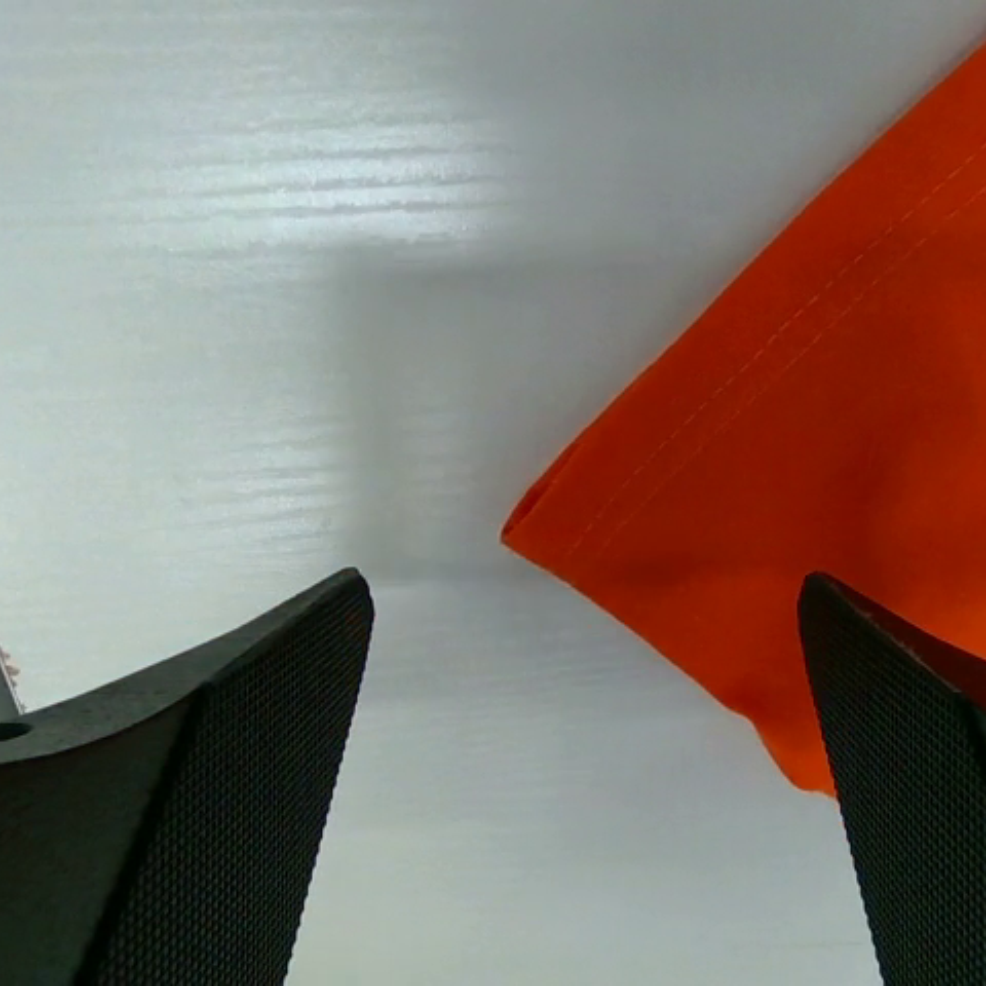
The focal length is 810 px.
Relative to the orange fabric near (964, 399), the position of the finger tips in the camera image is lower.
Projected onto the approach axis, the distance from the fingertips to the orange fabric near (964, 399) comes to 31mm.
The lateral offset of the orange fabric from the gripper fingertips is 74mm to the right.
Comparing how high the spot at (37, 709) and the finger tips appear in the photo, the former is lower.
